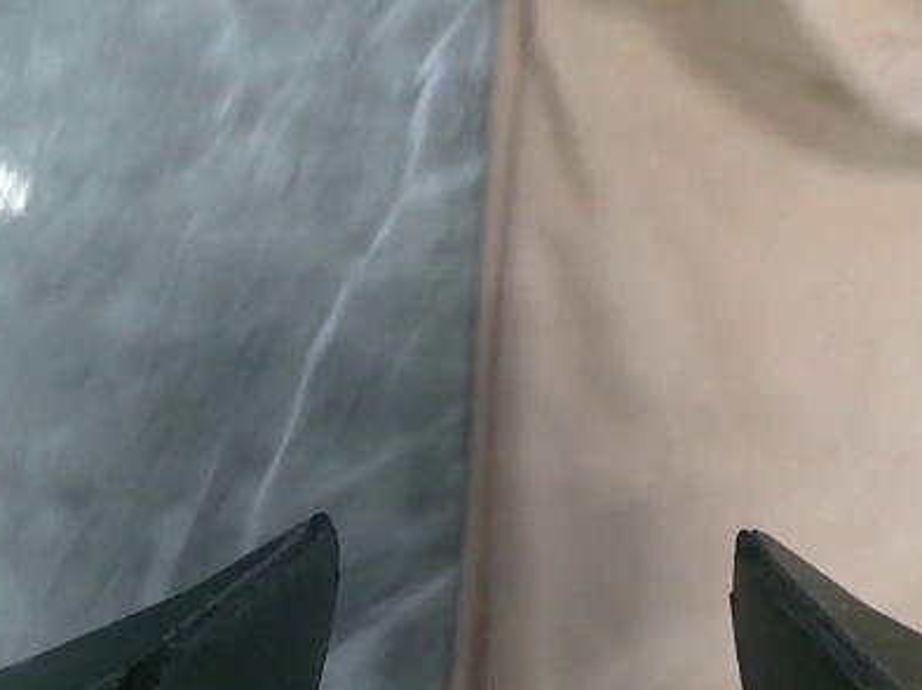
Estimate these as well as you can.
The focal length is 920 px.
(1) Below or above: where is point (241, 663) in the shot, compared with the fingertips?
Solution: Below
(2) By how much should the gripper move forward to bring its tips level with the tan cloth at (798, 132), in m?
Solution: About 0.107 m
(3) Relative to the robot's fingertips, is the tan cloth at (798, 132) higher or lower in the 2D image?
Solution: Higher
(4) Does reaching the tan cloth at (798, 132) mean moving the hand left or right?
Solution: Right
